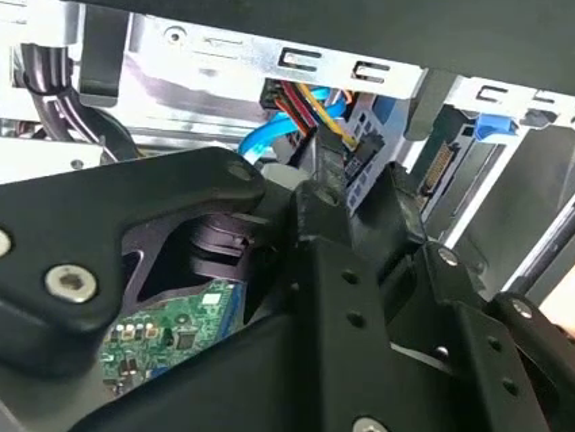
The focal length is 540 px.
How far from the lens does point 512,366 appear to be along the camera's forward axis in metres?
0.087

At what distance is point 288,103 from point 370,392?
0.128 m

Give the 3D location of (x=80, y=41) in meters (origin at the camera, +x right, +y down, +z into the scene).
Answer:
(-0.047, -0.040, 0.124)

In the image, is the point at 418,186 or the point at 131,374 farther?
the point at 131,374

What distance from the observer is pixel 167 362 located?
1.570ft

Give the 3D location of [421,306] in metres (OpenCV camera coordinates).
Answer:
(0.028, 0.019, 0.111)

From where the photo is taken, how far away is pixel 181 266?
0.107 m

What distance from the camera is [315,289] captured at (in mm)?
85

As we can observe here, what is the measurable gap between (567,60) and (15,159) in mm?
164

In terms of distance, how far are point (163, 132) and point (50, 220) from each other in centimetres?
27.0

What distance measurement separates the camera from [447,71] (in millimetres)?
153

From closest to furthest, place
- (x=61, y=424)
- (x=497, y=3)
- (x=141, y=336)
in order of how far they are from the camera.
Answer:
(x=61, y=424) → (x=497, y=3) → (x=141, y=336)

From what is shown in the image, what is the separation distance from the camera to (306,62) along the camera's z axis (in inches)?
5.64

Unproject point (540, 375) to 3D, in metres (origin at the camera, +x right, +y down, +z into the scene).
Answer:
(0.049, 0.031, 0.102)

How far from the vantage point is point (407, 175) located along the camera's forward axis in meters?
0.152

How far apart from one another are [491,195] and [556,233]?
6.2cm

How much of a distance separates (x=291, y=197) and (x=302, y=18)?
1.76 inches

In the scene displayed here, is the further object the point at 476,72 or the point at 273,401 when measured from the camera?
the point at 476,72

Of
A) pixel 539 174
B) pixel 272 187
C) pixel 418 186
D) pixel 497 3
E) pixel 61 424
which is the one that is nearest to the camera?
pixel 61 424

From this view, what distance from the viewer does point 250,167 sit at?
0.385ft

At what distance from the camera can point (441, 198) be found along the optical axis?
0.729 feet

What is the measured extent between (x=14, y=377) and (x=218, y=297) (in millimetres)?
377

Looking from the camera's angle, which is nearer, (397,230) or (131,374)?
(397,230)
